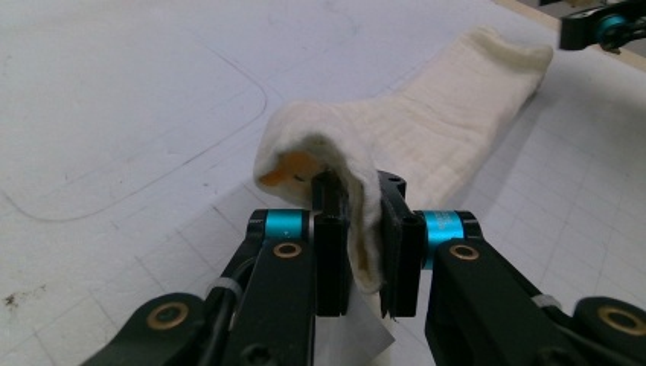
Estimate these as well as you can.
* **measured depth of pixel 185,122:** 19.5cm.
* **measured depth of the towel at 425,130:** 19.8cm.
* **measured depth of pixel 233,260:** 7.4cm.
